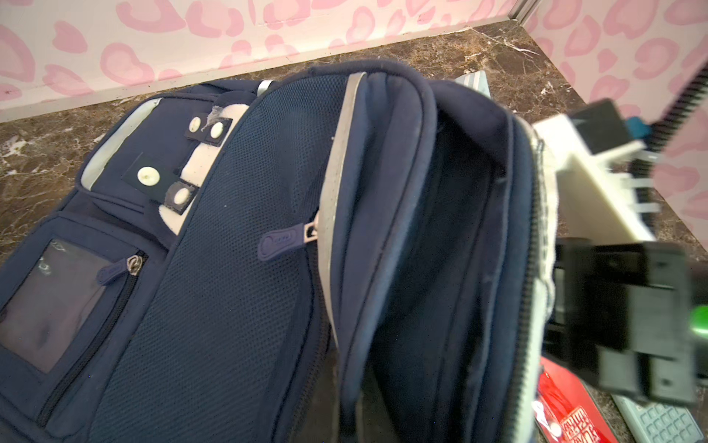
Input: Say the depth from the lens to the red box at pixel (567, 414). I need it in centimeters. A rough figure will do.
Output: I'd say 29 centimetres.
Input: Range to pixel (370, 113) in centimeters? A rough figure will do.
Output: That's 10 centimetres.
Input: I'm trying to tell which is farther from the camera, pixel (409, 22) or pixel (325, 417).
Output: It's pixel (409, 22).
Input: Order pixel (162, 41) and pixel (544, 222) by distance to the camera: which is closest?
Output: Should be pixel (544, 222).
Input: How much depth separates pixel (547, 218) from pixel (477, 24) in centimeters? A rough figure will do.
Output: The gap is 46 centimetres.
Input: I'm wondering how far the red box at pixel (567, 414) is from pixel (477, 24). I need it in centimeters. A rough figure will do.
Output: roughly 65 centimetres
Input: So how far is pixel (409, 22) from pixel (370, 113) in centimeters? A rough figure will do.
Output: ~52 centimetres
